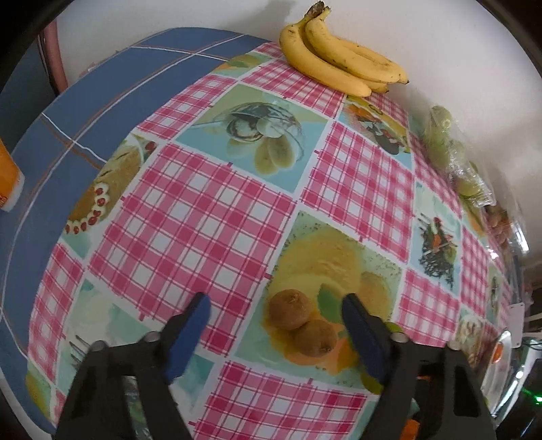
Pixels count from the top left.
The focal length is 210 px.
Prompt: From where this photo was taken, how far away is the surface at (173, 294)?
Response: 0.119 metres

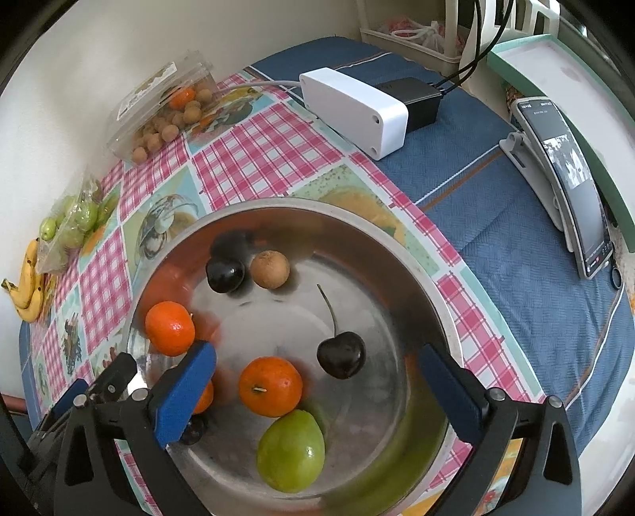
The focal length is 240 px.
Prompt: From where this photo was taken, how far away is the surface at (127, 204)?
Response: 0.232 metres

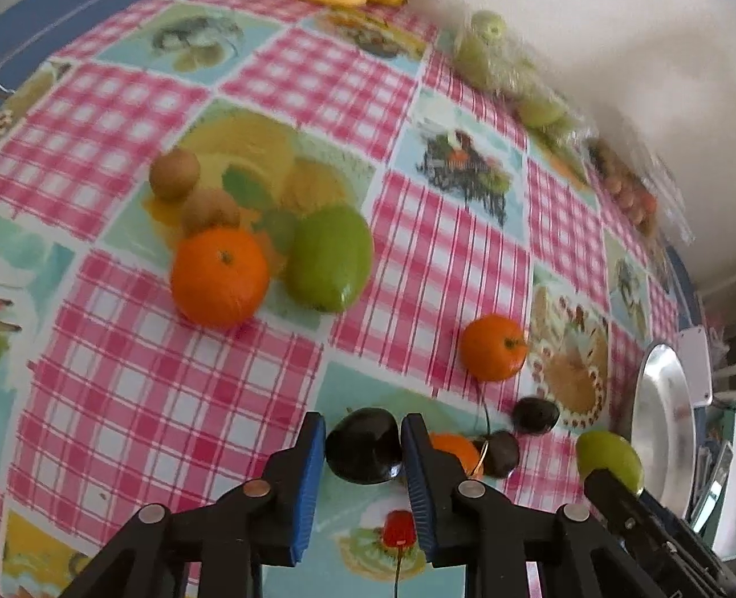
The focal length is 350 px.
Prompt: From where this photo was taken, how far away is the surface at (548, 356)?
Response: 0.216 metres

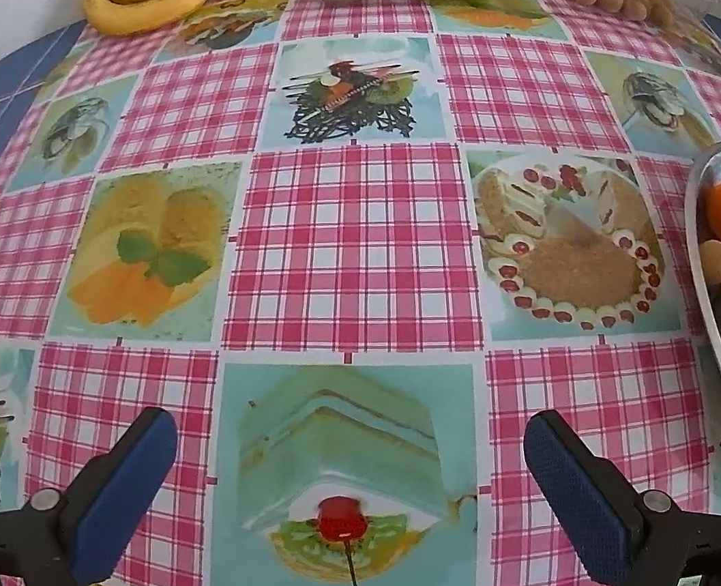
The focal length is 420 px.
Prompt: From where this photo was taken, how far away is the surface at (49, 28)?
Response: 0.397 metres

